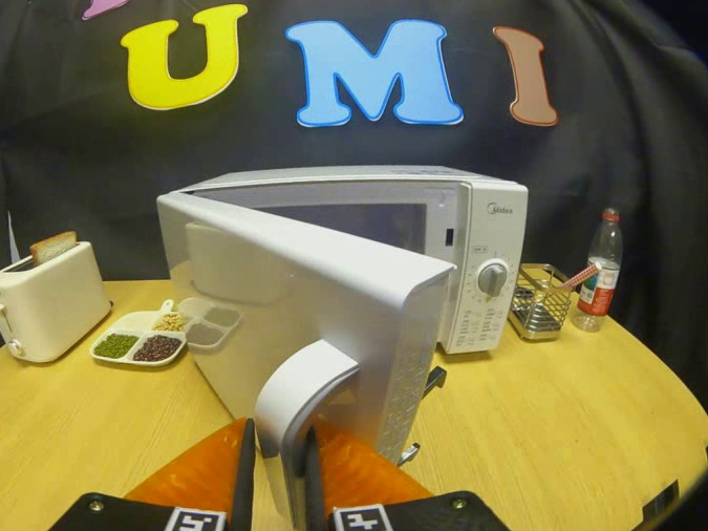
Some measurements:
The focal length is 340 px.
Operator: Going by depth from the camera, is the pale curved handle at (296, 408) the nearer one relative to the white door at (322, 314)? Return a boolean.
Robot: True
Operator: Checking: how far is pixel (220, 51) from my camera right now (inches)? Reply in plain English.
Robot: In this image, the depth of pixel (220, 51) is roughly 22.6 inches.
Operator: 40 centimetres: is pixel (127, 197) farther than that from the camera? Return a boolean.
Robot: True
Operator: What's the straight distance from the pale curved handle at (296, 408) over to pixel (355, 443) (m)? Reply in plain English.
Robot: The vector from the pale curved handle at (296, 408) to pixel (355, 443) has a length of 0.029 metres.
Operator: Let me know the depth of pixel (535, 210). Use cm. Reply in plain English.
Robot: Relative to the camera, pixel (535, 210) sits at a depth of 72.9 centimetres.
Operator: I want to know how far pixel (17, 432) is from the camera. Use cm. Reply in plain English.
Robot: The depth of pixel (17, 432) is 21.1 centimetres.
